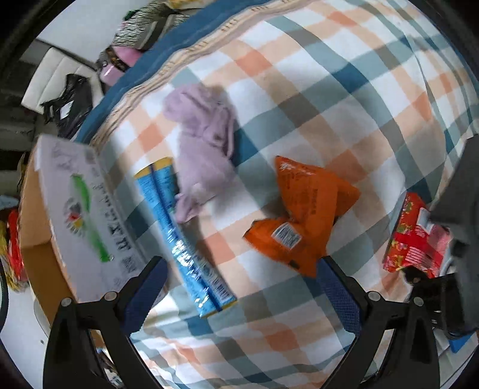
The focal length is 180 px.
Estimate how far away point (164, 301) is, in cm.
17.5
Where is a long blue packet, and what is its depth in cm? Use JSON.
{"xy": [182, 253], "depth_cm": 15.5}
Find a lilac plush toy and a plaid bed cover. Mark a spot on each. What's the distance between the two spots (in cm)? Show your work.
Lilac plush toy: at (203, 143), depth ≈ 14.5 cm
Plaid bed cover: at (314, 89), depth ≈ 13.4 cm
Gap across the image ≈ 11.2 cm
Depth gap = 14.5 − 13.4 = 1.1 cm
Distance = √(gap across the image² + depth gap²) = √(11.2² + 1.1²) = 11.3 cm
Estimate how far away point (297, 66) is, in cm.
13.4
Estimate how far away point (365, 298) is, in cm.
6.0
